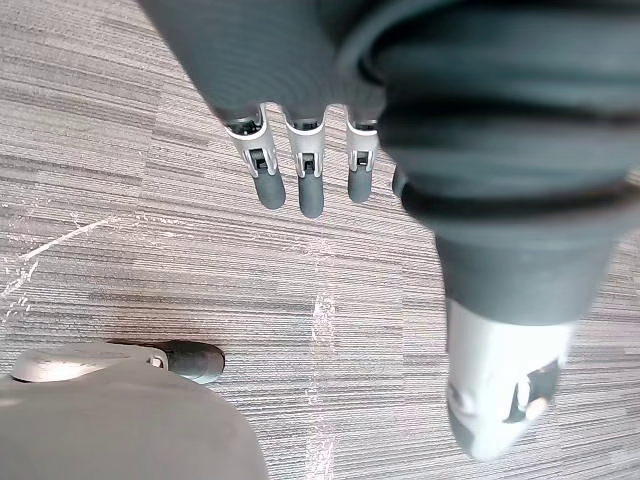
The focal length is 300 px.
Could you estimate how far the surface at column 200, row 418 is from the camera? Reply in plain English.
22.2 centimeters, roughly.

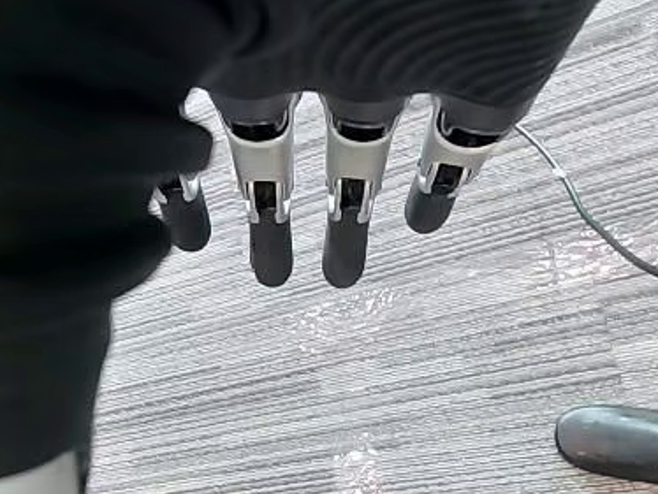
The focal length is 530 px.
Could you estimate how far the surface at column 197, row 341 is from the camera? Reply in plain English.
68.2 centimeters, roughly.

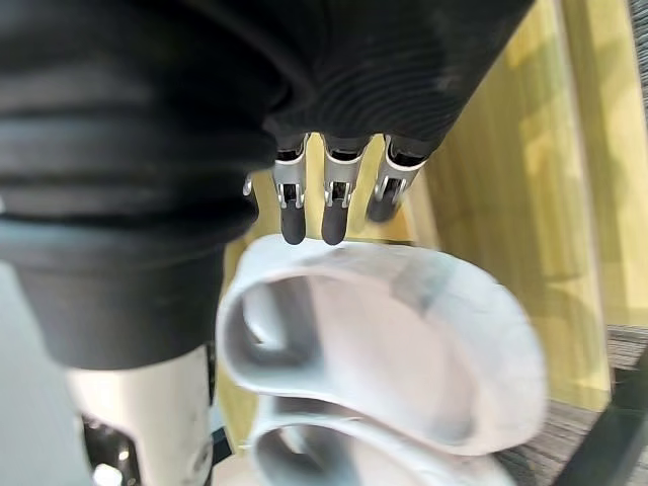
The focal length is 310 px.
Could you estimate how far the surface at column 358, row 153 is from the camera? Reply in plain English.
11.4 centimeters, roughly.

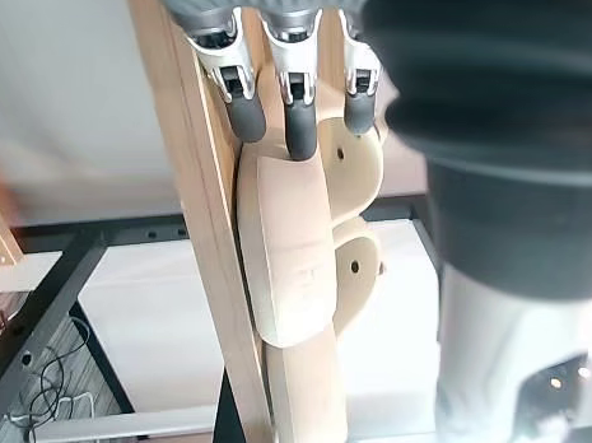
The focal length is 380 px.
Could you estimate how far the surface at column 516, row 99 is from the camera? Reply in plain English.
4.5 centimeters, roughly.

